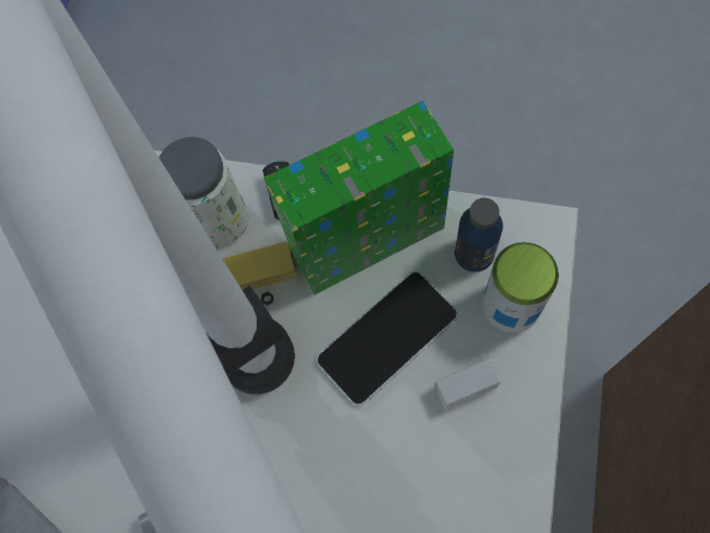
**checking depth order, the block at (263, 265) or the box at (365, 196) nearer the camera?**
The box

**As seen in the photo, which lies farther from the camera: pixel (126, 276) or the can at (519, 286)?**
The can at (519, 286)

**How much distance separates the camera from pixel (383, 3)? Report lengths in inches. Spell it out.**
Eighty-four inches

